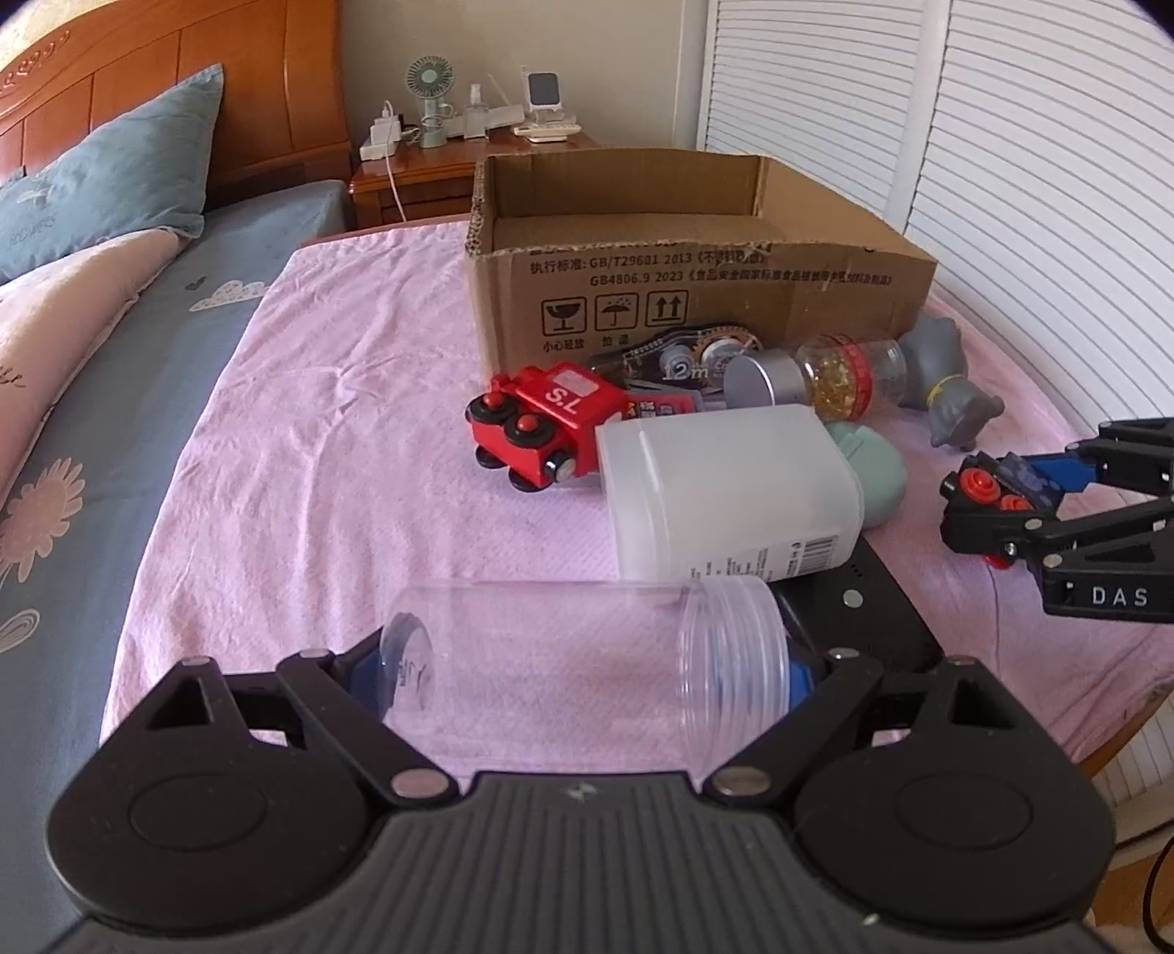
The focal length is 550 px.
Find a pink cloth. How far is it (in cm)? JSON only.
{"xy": [328, 481], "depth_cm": 23.0}
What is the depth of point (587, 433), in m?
0.201
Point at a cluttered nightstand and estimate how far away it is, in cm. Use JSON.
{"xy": [434, 180], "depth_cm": 81.3}
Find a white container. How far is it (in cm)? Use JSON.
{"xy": [756, 492], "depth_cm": 16.2}
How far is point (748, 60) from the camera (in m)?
0.848
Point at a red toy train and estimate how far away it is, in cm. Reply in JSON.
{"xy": [536, 422], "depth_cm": 19.7}
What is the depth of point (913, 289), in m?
0.248
